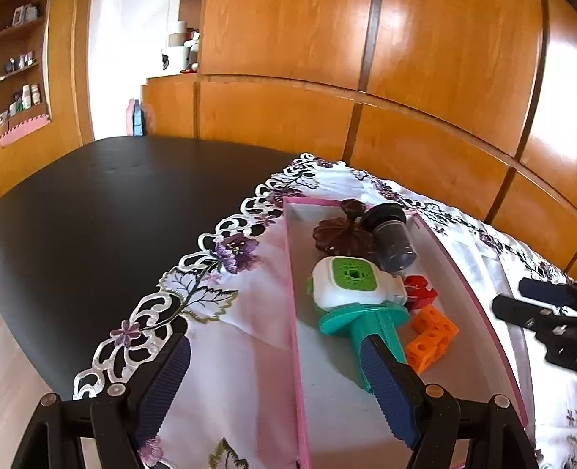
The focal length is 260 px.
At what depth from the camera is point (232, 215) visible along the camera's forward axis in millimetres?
315

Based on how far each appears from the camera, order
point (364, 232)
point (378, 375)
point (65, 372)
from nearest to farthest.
point (378, 375) → point (65, 372) → point (364, 232)

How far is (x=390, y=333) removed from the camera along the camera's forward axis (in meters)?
0.158

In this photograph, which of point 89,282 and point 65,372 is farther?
point 89,282

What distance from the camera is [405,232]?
0.826ft

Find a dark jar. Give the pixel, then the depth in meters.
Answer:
(392,237), 0.246 meters

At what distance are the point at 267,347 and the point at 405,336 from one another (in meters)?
0.117

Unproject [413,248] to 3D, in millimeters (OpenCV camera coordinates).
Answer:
(126, 12, 240)

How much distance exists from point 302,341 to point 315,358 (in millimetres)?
17

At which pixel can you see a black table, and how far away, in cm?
(86, 224), 27.6 cm

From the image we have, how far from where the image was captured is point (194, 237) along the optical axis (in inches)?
10.78

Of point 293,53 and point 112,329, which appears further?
point 293,53

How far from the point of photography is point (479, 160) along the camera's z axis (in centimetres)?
43.5

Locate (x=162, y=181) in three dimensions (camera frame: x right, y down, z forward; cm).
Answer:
(-20.3, -9.1, 38.6)

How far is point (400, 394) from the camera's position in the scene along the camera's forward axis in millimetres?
68

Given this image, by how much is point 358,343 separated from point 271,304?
8.0 centimetres

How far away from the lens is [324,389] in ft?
0.496

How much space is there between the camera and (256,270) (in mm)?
242

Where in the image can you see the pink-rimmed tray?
[297,309]

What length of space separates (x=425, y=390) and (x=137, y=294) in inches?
8.86
